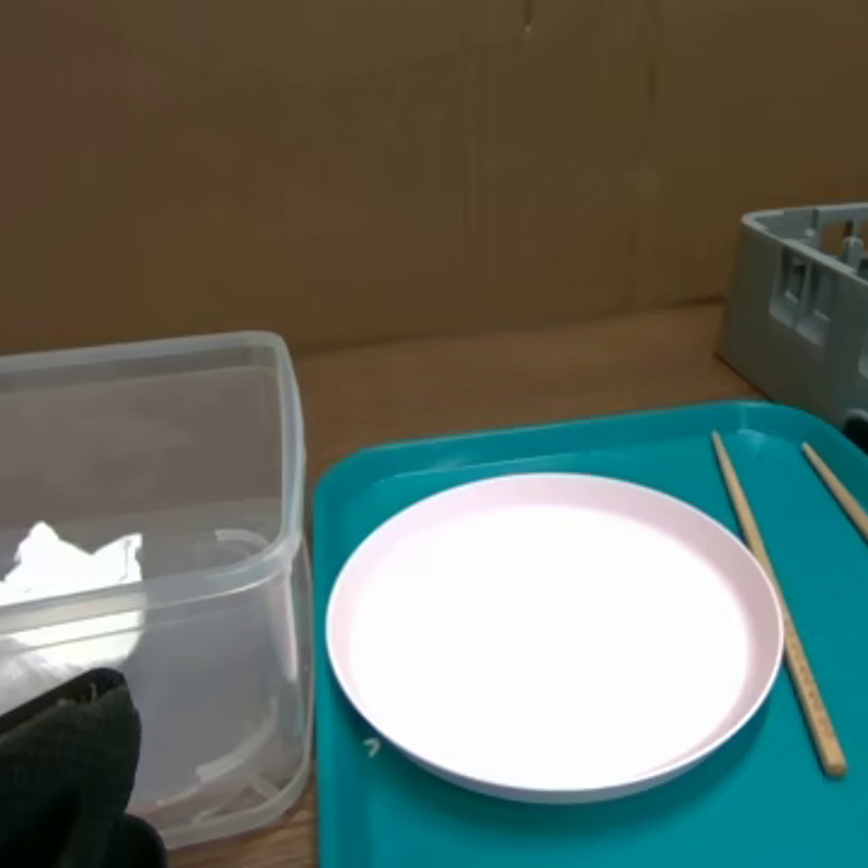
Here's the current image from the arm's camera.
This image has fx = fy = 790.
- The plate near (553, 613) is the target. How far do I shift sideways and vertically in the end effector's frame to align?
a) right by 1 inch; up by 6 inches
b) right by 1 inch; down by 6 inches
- b
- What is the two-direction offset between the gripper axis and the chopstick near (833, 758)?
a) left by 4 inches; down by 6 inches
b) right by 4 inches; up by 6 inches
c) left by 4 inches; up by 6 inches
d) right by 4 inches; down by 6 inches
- d
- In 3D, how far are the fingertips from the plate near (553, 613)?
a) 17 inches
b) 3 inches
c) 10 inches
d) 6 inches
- c
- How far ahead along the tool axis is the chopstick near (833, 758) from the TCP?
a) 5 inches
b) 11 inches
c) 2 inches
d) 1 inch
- a
